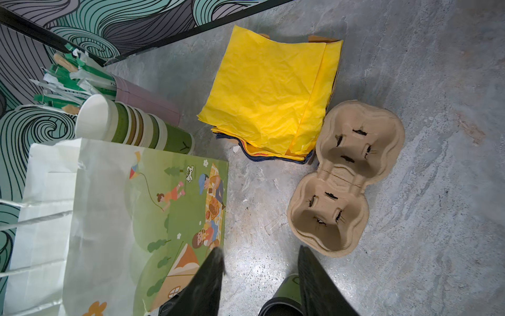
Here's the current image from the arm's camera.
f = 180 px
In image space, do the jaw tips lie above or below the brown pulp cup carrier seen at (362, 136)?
In the 2D image, the jaw tips are below the brown pulp cup carrier seen at (362, 136).

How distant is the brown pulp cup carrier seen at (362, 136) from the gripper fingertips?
27.4 centimeters away.

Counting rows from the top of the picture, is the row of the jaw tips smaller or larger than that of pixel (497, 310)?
The row number is smaller for the jaw tips.

